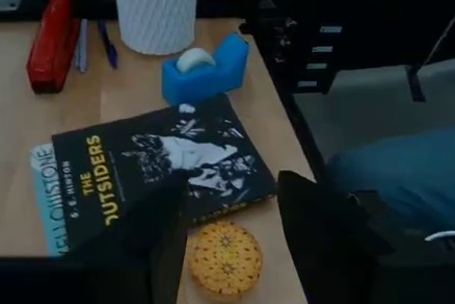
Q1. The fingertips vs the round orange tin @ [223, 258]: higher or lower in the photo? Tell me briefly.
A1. In the photo, the fingertips appear higher than the round orange tin @ [223, 258].

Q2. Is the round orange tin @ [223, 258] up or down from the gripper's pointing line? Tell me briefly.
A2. Move down.

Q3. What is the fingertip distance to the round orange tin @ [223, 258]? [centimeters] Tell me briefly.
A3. Around 18.9 centimeters to the round orange tin @ [223, 258].

